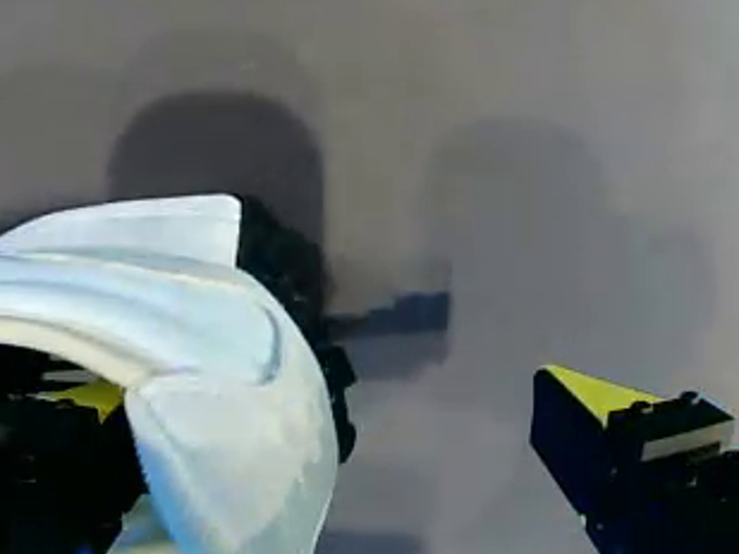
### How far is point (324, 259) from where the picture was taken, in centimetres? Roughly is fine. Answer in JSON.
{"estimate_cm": 17}

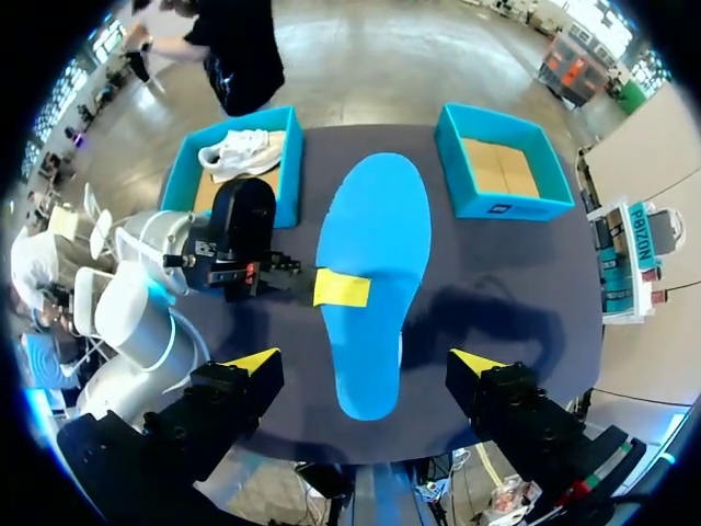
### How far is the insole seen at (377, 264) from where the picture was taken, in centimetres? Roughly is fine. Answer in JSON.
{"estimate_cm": 18}

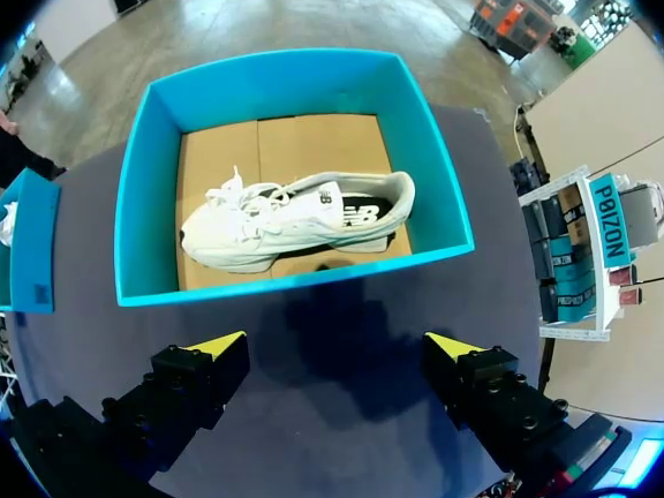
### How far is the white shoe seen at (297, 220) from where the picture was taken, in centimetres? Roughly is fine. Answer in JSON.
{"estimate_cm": 23}

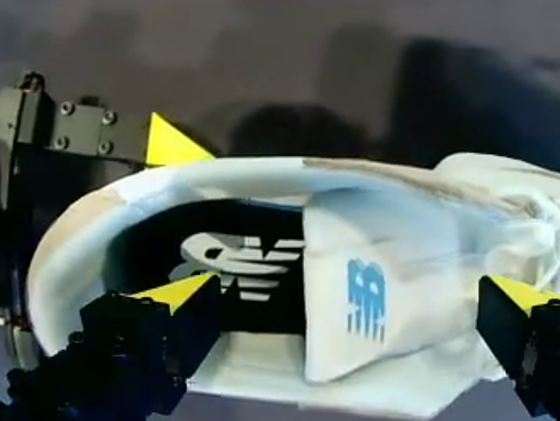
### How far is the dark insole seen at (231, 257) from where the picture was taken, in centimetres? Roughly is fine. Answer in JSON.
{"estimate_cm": 15}

